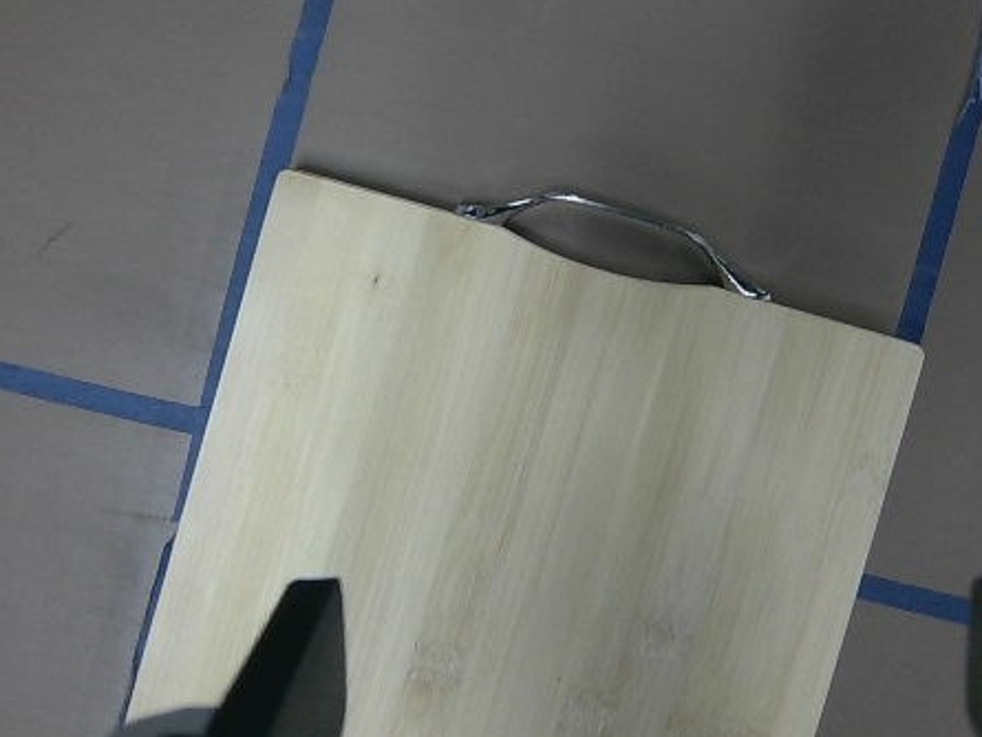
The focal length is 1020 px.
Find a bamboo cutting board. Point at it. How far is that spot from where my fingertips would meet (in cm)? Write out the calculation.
Where the fingertips would meet: pixel (648, 607), depth ≈ 16.0 cm
Bamboo cutting board: pixel (585, 488), depth ≈ 36.9 cm
Forward = object depth - fingertip depth = 36.9 - 16.0 = 20.9 cm
Right of the fingertips ≈ -0.6 cm
Down from the fingertips ≈ 3.2 cm
Straight-line distance = √(forward² + right² + down²) = √(20.9² + (-0.6)² + 3.2²) = 21.2 cm
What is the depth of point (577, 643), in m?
0.370
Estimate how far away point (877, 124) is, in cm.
38.1
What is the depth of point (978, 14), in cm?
38.2
